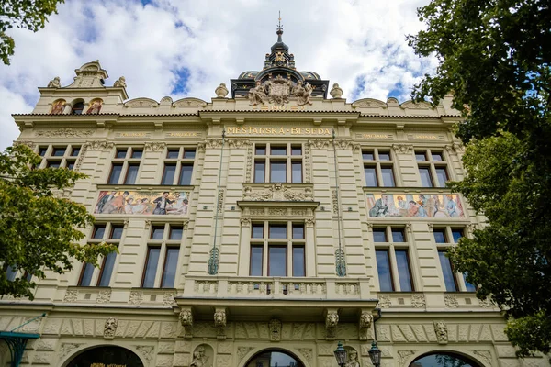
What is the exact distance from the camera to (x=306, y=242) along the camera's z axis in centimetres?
1711

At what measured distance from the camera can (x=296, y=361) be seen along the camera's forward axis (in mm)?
14484

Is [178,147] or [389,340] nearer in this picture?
[389,340]

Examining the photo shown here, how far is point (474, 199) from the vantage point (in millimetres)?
13812

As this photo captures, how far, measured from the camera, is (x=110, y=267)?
17.0 m

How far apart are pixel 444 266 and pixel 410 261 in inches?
57.8

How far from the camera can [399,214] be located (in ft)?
60.0

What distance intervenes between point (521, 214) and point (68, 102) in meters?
22.7

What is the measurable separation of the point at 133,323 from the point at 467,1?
15.2m

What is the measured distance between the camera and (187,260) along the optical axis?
1692 cm

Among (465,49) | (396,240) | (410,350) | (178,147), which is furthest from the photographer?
(178,147)

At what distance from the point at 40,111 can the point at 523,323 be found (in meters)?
24.5

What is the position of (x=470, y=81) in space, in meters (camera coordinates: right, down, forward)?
(4.59, -2.41, 9.23)

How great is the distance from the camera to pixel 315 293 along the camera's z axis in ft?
48.8

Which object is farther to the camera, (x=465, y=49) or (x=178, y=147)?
(x=178, y=147)

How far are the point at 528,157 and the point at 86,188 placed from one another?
714 inches

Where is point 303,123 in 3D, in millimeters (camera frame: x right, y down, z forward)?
(1520, -3265, 21312)

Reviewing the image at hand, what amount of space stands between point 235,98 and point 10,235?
14.1m

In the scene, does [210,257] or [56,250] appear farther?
[210,257]

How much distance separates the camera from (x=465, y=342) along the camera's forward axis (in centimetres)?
1477

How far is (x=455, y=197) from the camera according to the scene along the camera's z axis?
61.4ft

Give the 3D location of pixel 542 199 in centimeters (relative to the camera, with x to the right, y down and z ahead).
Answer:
(623, 38, 916)

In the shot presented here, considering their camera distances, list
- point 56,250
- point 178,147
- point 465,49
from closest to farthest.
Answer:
point 465,49 → point 56,250 → point 178,147
